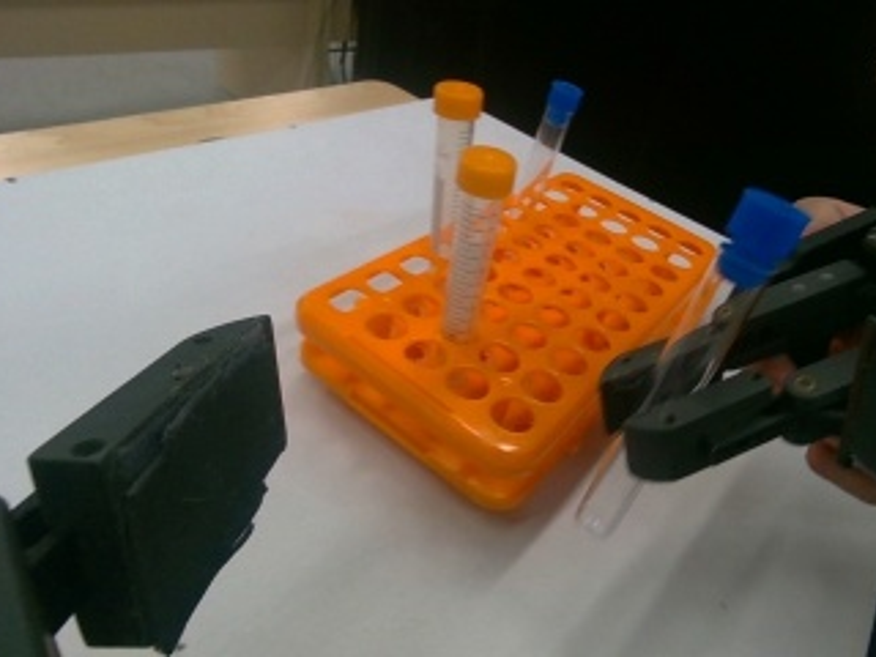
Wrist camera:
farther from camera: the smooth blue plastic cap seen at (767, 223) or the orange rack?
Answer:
orange rack
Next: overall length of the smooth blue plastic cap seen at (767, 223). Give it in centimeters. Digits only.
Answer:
2
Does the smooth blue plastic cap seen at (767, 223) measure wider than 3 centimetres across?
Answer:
no
